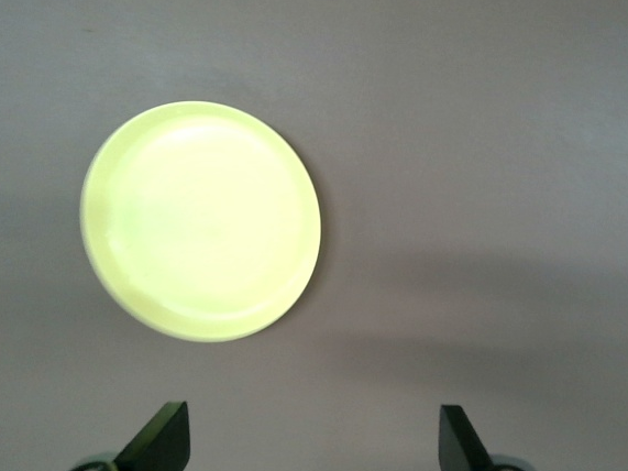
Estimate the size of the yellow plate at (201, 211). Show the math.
Real size ≈ 18.5 cm
Opposite edges: (200, 102), (200, 340)
Size in the image = 340 - 102 = 238 px
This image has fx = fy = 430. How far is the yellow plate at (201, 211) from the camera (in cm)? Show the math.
Distance = focal length * real size / size in the image = 430 * 18.5 / 238 = 33.4 cm
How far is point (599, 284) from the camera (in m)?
0.343
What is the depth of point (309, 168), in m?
0.333
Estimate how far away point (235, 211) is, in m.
0.338
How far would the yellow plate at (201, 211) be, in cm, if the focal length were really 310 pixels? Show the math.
Distance = focal length * real size / size in the image = 310 * 18.5 / 238 = 24.1 cm
